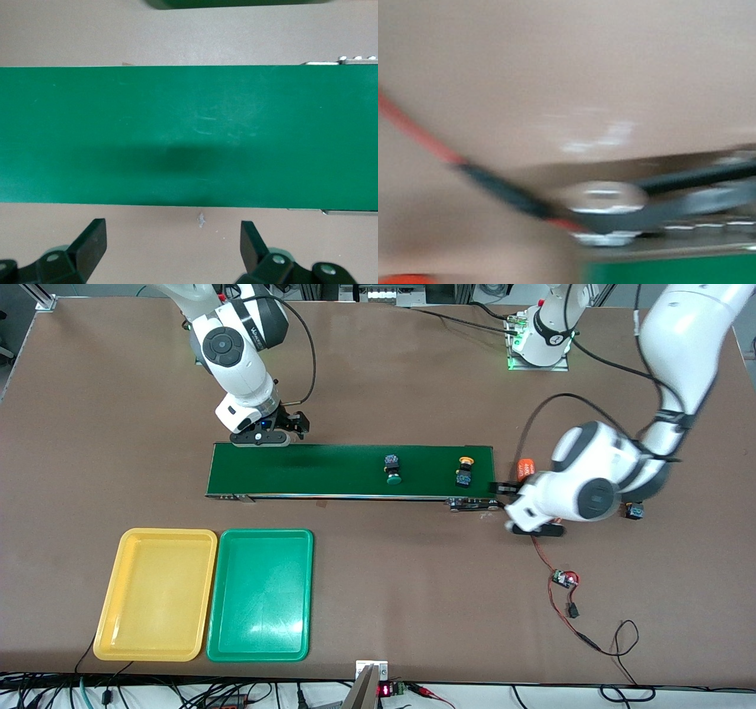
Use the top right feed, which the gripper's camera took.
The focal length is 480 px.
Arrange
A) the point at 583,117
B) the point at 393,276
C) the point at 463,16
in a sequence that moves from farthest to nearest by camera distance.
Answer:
the point at 393,276 → the point at 583,117 → the point at 463,16

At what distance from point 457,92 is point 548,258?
0.111 metres

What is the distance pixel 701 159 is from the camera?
0.885 ft

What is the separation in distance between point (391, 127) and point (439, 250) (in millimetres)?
78

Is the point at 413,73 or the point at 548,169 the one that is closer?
the point at 413,73

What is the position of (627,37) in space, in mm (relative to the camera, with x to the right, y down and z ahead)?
(29, -50, 243)

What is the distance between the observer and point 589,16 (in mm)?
238

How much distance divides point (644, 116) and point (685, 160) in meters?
0.036

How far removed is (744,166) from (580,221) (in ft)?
0.308

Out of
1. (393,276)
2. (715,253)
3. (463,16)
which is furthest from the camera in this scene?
(393,276)

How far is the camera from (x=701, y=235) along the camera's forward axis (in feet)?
0.708

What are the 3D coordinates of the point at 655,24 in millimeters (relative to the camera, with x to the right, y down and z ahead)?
(43, -56, 242)

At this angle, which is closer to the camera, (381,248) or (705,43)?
(705,43)

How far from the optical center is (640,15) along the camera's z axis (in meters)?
0.240

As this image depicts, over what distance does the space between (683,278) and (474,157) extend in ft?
0.407

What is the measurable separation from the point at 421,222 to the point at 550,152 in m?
0.084

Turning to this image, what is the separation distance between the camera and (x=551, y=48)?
0.242 metres

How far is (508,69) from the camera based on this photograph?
244 millimetres

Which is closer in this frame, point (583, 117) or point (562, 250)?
point (583, 117)

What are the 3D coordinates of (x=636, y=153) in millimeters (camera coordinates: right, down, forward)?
(38, 7, 266)

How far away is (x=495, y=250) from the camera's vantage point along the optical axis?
0.281 m

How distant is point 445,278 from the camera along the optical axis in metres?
0.286

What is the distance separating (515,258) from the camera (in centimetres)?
28.4
